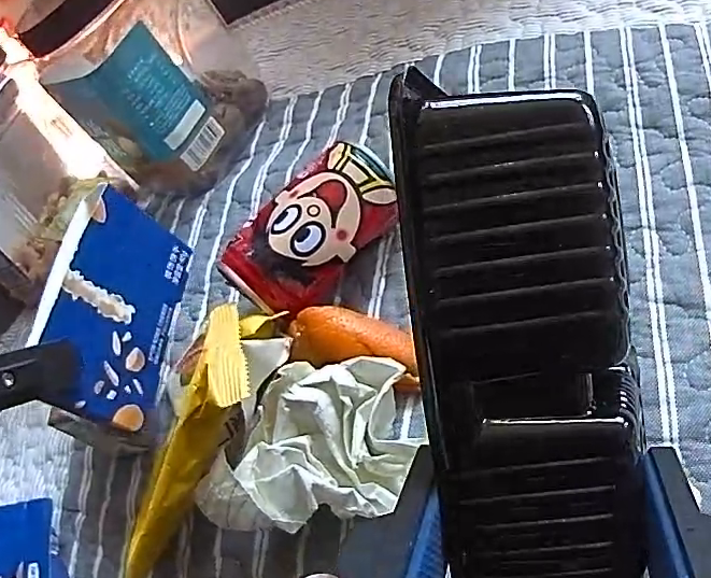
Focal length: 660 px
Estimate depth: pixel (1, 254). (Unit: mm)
407 millimetres, roughly.
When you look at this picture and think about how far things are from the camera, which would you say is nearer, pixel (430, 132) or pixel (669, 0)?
That would be pixel (430, 132).
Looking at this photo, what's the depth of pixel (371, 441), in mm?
246 millimetres or so.
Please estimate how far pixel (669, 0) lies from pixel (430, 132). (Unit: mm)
About 318 millimetres, straight-line.
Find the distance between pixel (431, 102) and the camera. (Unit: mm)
105 millimetres from the camera.
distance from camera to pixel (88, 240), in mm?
About 259 millimetres.
